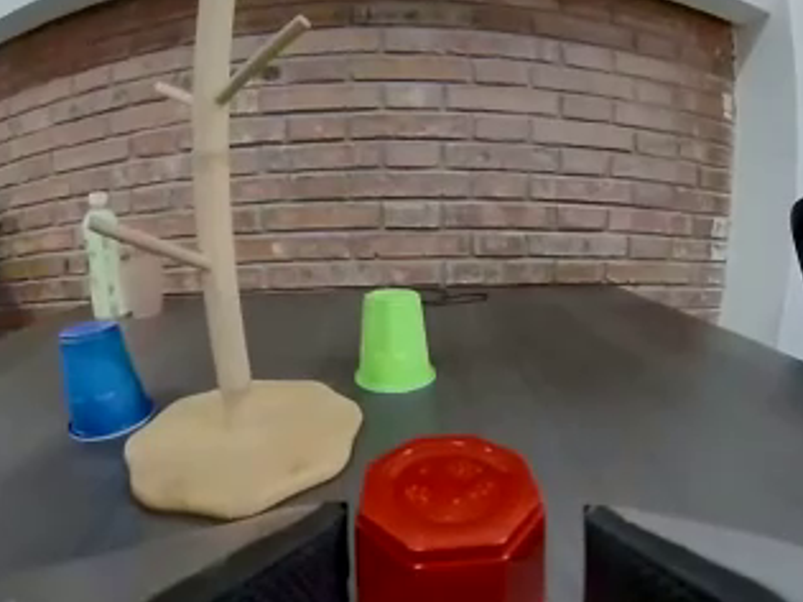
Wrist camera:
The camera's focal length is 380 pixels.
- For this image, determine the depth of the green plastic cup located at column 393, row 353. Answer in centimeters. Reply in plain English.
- Somewhere near 32 centimeters.
